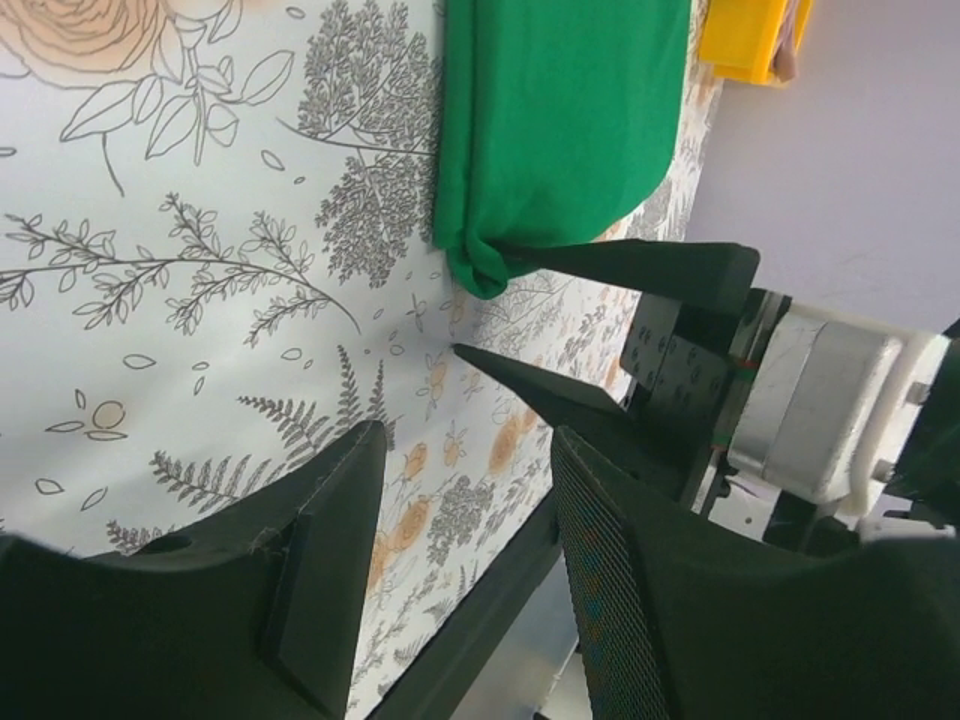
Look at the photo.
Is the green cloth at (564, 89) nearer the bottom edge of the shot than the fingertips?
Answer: No.
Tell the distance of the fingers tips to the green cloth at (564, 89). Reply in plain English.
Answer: Approximately 172 mm.
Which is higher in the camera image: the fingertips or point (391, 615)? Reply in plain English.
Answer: In the camera image, the fingertips appear higher than point (391, 615).
